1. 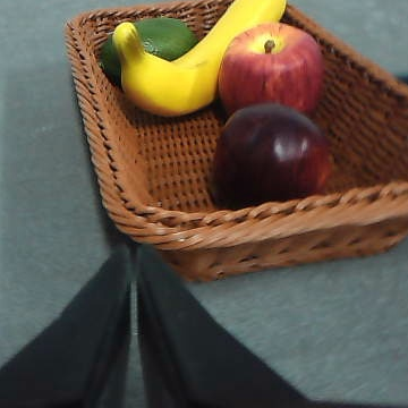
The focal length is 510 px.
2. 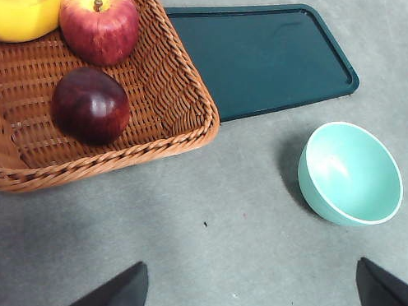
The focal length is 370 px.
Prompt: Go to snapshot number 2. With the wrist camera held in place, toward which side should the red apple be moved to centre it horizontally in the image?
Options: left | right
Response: right

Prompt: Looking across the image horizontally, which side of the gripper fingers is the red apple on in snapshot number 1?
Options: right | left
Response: right

